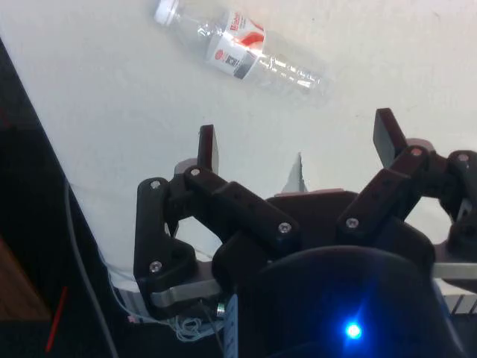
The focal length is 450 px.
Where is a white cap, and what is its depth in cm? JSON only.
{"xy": [168, 11], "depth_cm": 54.1}
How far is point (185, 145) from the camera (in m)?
0.685
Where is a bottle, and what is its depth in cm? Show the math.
Pixel: (229, 41)
Edges: (229, 74), (256, 23)
Apparent size = √((256 - 229)² + (74 - 23)²) = 58 px
Real size ≈ 6.4 cm
Distance from the camera = focal length · real size / apparent size = 450 · 6.4 / 58 = 49.7 cm
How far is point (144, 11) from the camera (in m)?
0.541
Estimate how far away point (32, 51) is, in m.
0.578
